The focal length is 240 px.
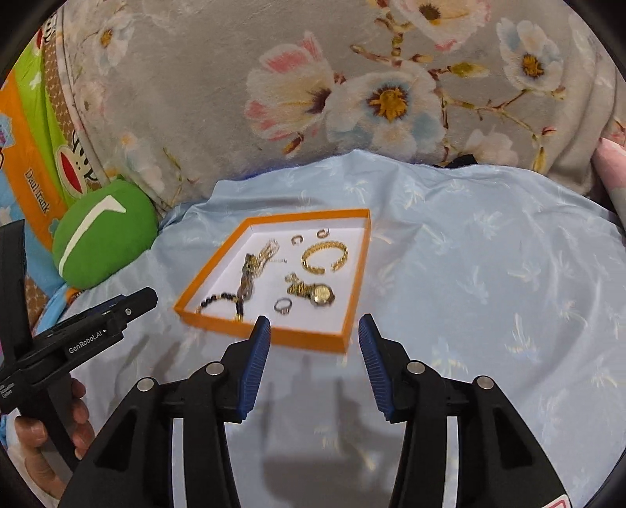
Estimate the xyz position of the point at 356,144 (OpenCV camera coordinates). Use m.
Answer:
(0.077, -0.219, 0.408)

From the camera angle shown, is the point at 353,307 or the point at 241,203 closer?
the point at 353,307

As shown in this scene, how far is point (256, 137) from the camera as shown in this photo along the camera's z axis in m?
0.42

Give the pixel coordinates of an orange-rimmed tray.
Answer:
[354, 280]

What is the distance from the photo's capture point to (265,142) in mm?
425

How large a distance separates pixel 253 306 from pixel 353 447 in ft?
0.62

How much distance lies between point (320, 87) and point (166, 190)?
0.45 metres

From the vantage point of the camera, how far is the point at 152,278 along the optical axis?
36.4cm

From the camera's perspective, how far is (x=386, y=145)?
39.3 cm

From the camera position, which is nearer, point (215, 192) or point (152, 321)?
point (152, 321)

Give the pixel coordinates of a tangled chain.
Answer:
(255, 269)

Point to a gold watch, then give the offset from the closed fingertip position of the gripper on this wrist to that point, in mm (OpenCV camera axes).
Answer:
(315,294), offset (0, -4, 120)

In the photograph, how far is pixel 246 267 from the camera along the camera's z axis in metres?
0.31

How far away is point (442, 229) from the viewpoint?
0.930ft

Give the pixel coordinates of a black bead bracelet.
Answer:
[220,303]

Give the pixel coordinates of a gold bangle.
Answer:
(325, 256)

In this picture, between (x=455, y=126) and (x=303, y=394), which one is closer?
(x=303, y=394)

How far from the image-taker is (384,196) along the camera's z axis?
0.34 metres

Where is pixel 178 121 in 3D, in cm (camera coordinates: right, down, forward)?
(-28.4, -29.6, 38.3)

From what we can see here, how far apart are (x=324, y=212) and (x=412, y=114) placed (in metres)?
0.24

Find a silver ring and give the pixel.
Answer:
[282,305]

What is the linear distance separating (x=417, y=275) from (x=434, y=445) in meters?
0.22

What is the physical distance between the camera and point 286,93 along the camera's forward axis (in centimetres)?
34.3
